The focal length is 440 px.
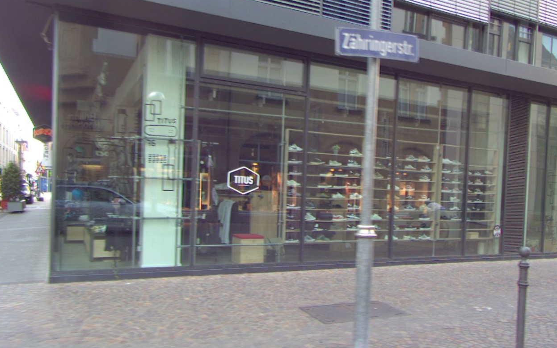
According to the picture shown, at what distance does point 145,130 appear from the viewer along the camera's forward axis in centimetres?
716

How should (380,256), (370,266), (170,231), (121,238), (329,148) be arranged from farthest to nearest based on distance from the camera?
(329,148) > (380,256) > (370,266) > (170,231) > (121,238)

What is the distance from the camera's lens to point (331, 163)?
16.6 meters

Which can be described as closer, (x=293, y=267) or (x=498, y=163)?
(x=293, y=267)

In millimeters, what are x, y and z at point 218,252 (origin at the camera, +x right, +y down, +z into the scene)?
(-1244, 1558, 8917)

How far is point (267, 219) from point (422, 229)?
4.81 metres

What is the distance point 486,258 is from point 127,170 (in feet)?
25.5

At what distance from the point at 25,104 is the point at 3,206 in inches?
387

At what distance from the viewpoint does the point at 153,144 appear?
720 cm

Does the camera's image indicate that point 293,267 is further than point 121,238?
Yes

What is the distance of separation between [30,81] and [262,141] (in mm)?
10882

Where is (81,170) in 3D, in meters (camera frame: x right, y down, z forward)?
(-2.90, -0.04, 6.38)

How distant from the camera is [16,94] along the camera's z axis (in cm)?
1334

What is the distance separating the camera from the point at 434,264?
8838 millimetres

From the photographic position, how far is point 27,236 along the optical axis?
34.9ft

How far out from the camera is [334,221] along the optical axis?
1014cm

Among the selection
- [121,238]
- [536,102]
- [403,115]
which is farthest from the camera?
[403,115]

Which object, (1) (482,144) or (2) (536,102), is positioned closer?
(1) (482,144)

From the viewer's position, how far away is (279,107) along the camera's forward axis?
43.6 ft

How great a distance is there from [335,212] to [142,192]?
15.6 ft

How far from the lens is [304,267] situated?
25.4 feet

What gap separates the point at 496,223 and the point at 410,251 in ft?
8.01

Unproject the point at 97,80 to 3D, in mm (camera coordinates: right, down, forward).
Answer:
(-2624, -1294, 6370)
